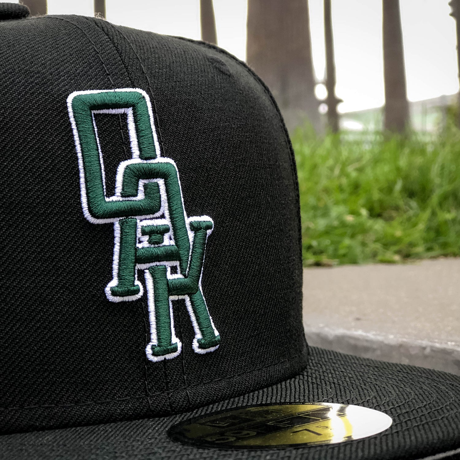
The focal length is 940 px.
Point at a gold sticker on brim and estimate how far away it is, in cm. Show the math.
Pixel: (281, 426)
Edge pixels: (169, 432), (390, 419)
Size in the image = sqrt((390 - 169)**2 + (432 - 419)**2) = 221 px
Real size ~ 5.0 cm
Distance from the camera = focal length * real size / size in the image = 940 * 5.0 / 221 = 21.3 cm
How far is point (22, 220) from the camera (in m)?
0.220
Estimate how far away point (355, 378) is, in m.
0.248
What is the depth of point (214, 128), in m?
0.241
